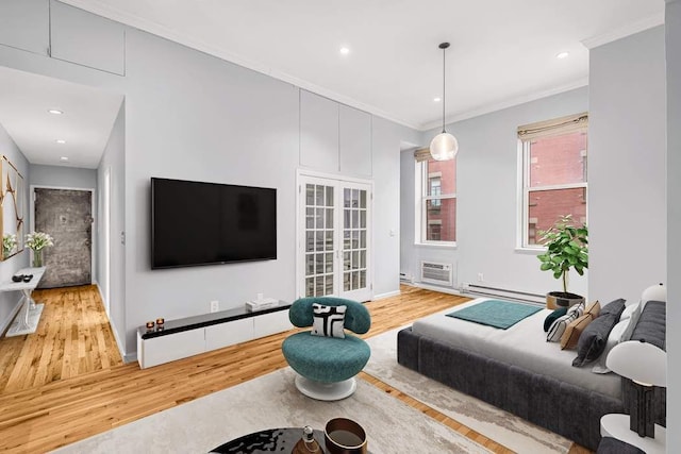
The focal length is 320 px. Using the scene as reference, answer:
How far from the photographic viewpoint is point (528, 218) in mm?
5035

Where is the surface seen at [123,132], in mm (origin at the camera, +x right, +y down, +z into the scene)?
(-2055, -899, 3049)

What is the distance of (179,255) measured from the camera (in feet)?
10.7

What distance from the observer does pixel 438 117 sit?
5.88m

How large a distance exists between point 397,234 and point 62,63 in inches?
190

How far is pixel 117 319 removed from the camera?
11.5ft

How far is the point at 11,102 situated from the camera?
3127mm

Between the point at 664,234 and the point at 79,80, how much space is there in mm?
5539

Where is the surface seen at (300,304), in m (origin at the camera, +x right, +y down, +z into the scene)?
(-0.35, 0.68, 2.81)

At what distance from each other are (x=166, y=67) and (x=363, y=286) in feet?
12.9

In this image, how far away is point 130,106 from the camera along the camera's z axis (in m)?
3.02

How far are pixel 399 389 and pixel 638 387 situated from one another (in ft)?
4.86

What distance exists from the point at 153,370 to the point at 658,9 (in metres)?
5.64

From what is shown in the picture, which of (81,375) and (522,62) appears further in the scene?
(522,62)

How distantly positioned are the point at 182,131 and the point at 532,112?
485 centimetres

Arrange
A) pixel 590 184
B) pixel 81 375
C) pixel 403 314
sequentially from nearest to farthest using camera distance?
pixel 81 375 → pixel 590 184 → pixel 403 314

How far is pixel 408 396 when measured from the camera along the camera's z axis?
2469 millimetres

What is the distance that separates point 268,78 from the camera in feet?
13.2

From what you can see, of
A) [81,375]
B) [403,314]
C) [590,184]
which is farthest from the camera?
[403,314]

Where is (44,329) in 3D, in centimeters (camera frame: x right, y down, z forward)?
(-363, 125, 394)

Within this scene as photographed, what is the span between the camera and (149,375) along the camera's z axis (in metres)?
2.78

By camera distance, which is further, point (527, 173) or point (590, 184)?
point (527, 173)

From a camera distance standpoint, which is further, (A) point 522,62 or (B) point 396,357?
(A) point 522,62
